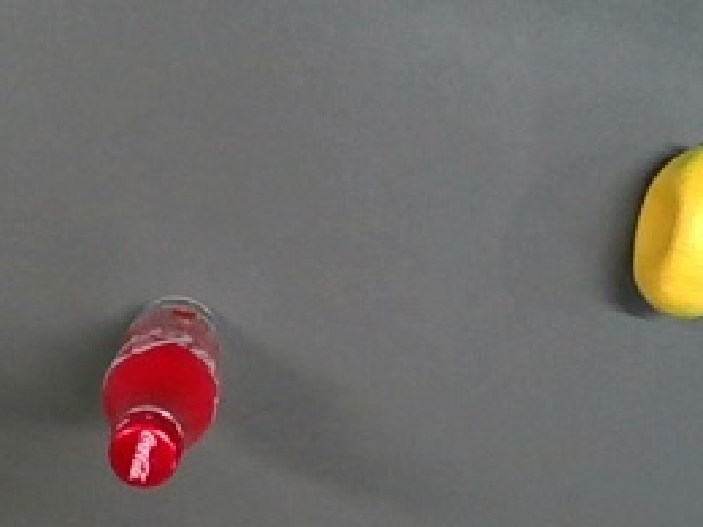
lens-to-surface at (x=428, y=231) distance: 57.4 centimeters
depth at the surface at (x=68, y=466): 57.5 centimeters
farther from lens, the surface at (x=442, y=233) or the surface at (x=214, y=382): the surface at (x=442, y=233)
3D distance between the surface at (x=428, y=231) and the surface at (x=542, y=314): 7.7 centimeters
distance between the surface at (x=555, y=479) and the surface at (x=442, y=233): 15.5 centimeters
